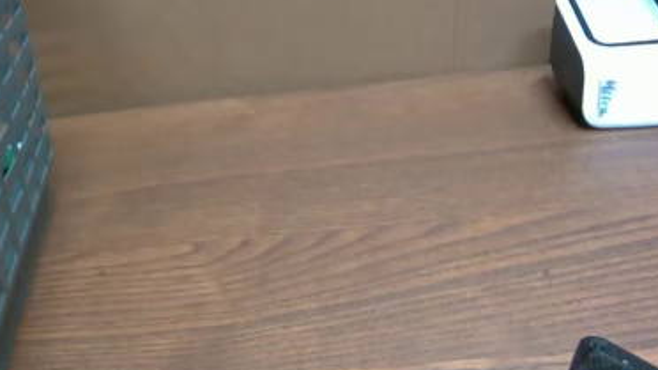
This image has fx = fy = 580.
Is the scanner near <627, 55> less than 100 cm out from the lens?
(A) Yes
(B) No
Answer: (A) Yes
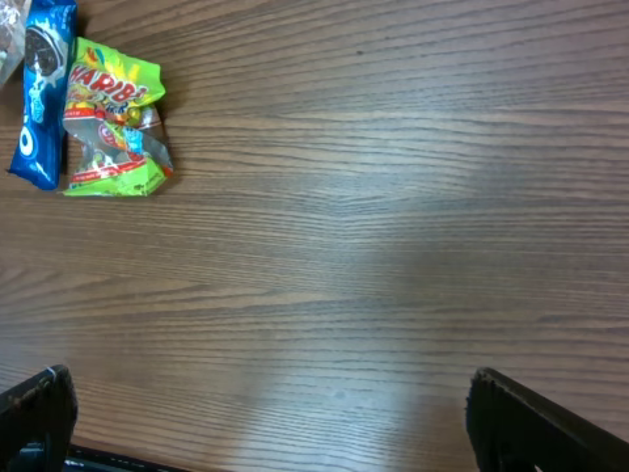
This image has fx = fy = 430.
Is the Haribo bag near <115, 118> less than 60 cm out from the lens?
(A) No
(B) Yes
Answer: (B) Yes
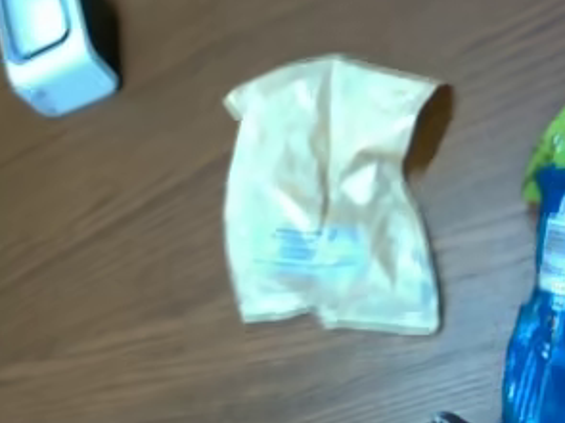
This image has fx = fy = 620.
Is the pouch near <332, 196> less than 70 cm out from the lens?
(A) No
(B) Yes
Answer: (B) Yes
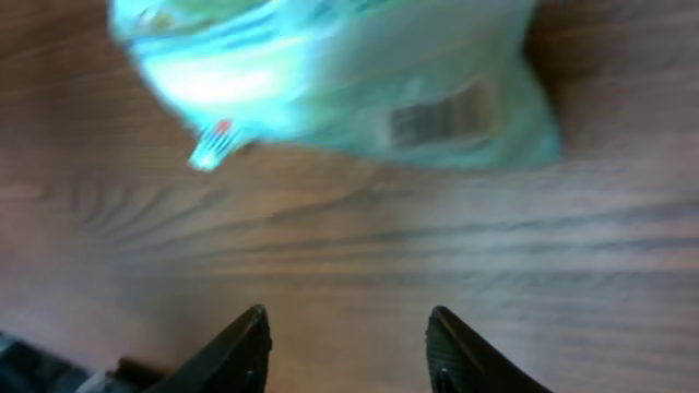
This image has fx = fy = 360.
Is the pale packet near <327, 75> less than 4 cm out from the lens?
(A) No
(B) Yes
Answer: (A) No
